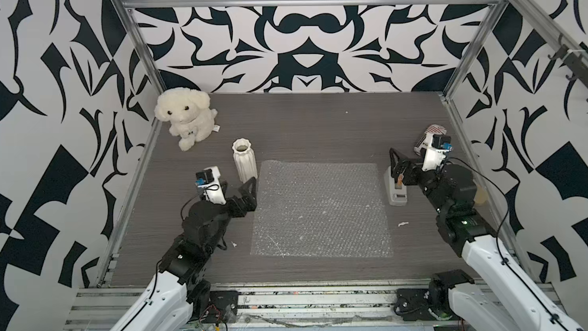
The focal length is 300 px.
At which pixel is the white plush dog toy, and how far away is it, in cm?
(189, 113), 94.9 cm
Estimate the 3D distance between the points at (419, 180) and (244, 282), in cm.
52.2
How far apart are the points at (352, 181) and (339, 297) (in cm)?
34.0
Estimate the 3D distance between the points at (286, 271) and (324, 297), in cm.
11.6
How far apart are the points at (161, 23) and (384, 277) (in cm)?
104.5
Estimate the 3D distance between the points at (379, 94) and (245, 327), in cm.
95.0
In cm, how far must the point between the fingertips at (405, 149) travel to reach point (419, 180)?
11.5
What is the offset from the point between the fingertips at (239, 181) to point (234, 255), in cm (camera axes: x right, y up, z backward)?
-2.0, -21.2, -2.9
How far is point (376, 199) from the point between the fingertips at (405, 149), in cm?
21.5
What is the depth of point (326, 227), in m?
0.883
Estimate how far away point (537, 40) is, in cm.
78.7
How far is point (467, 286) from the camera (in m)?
0.643
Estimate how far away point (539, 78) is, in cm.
82.1
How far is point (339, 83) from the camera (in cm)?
124.4
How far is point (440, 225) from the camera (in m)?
0.613
